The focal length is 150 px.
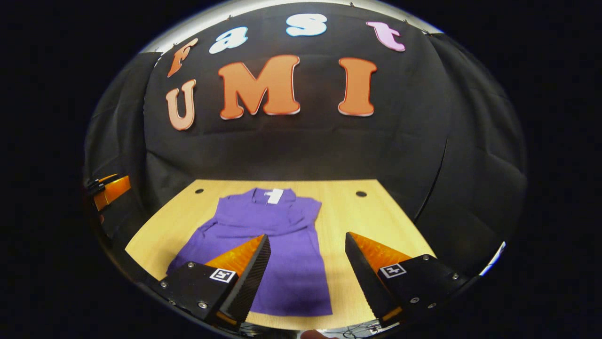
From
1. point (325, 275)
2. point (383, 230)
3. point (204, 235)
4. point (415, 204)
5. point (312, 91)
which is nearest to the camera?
point (325, 275)

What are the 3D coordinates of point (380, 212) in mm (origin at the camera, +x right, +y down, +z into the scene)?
(312, 173, 528)

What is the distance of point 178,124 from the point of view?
22.03 inches

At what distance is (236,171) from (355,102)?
0.686 metres

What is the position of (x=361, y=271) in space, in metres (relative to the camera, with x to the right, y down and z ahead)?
(0.045, 0.084, 0.084)

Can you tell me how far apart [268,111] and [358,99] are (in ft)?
1.217

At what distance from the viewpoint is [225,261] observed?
0.086 m

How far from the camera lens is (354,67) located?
1.410 feet

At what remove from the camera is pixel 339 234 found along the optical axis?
42.9cm

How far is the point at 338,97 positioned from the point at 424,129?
489mm

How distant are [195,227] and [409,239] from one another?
0.754 metres

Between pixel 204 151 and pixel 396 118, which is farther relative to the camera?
pixel 204 151

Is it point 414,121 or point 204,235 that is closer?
point 204,235

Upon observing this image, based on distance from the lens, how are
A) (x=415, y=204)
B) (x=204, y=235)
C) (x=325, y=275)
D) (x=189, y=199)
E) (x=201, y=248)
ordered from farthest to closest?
1. (x=415, y=204)
2. (x=189, y=199)
3. (x=204, y=235)
4. (x=201, y=248)
5. (x=325, y=275)

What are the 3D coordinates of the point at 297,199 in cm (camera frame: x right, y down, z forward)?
(-2.2, 12.2, 62.9)

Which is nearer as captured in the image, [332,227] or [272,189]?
[332,227]

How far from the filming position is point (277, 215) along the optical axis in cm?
50.4

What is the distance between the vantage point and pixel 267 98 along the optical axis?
20.44 inches

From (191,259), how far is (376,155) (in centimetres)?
87.5

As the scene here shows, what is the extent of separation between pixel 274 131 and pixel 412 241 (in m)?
0.715

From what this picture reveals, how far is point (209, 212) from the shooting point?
0.520 meters

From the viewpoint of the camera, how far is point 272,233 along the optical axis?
411mm

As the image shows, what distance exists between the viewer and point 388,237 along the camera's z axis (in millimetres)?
389
